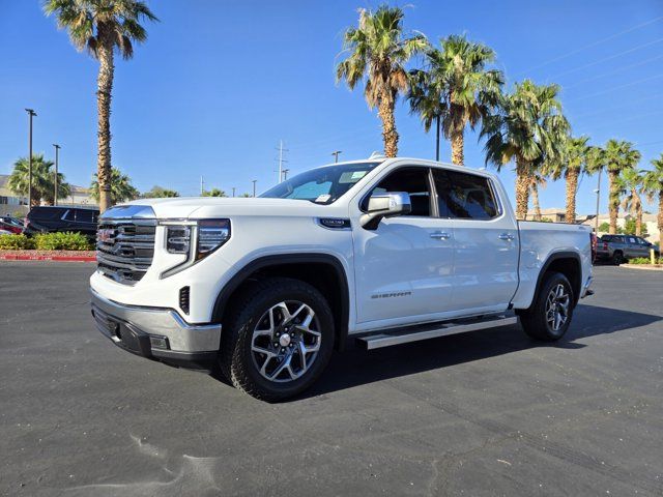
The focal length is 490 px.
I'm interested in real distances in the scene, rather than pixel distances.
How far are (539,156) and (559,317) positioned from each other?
73.1ft

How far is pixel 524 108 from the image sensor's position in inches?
1003

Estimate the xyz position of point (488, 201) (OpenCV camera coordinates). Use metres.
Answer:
(1.75, -0.53, 5.46)

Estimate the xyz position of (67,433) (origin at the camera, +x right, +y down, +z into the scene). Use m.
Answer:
(-1.62, 1.14, 3.01)

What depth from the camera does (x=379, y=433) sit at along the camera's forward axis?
318 cm

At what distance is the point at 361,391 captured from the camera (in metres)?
3.96

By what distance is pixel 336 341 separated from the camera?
4.04 m

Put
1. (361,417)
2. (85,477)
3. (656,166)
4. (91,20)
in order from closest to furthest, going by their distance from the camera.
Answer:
(85,477), (361,417), (91,20), (656,166)

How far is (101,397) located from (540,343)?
487 cm

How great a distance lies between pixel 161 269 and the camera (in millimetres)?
3283

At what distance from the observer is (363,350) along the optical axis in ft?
17.4

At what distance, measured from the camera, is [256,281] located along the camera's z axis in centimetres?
359

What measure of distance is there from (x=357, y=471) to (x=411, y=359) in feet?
7.93

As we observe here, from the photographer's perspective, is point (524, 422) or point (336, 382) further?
point (336, 382)

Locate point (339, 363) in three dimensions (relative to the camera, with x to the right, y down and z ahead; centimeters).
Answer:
(8, 113, 477)

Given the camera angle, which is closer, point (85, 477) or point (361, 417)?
point (85, 477)

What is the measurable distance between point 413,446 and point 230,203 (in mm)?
2008

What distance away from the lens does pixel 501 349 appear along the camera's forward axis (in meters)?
5.66

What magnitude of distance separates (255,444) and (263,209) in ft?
5.14

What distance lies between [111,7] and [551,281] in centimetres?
2030

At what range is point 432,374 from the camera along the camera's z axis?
14.8 ft

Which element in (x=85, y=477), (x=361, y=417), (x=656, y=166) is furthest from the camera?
(x=656, y=166)

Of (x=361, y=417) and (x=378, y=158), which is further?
(x=378, y=158)
